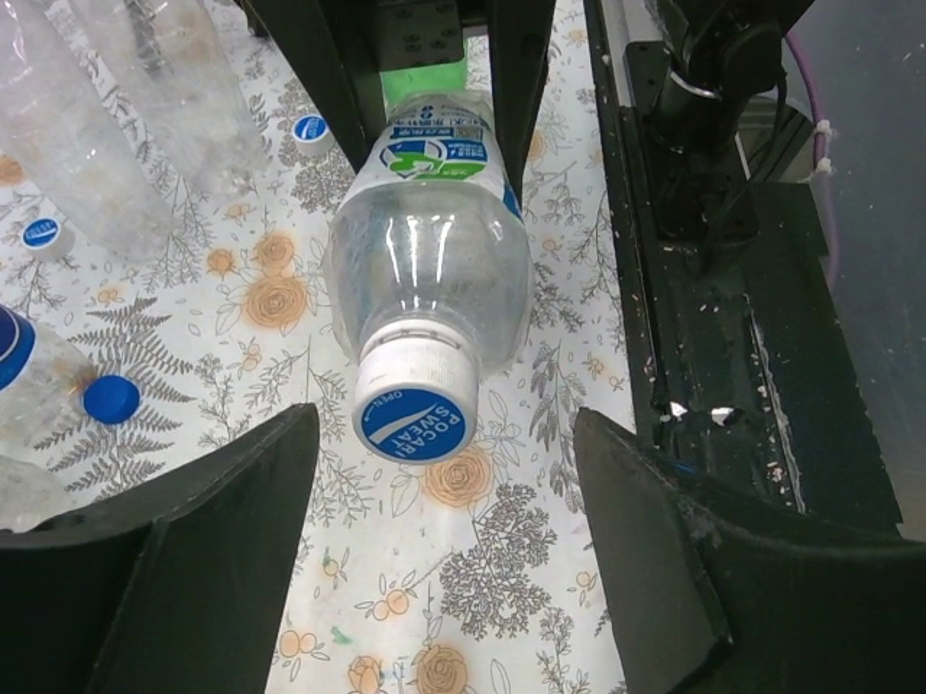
A sideways reach starts at the white cap at column 415, row 396 and ends at the blue cap at column 110, row 398. Which image direction is that, left or right?
A: left
B: right

A

After a horizontal flip (left swapped with right), which half of the image would the bottle cap at column 313, row 136 be in, right or left?
A: left
B: right

B

Turn the image upside down: which of the bottle cap at column 313, row 136 or the white cap at column 415, row 396 would now appear lower?
A: the white cap
B: the bottle cap

B

Is the sign of range_to(the white cap at column 415, row 396) minus range_to(the blue cap at column 110, row 398) negative or positive?
A: positive
B: negative

B

If the bottle cap at column 313, row 136 slid steadily leftward across the picture while the blue cap at column 110, row 398 stayed put, would their side-to-side gap shrink at first?
A: no
B: yes

B

Suppose a depth-based mist overlay is applied to the picture. Which of the bottle cap at column 313, row 136 or the white cap at column 415, row 396 would be hidden less by the mist?
A: the bottle cap
B: the white cap

B

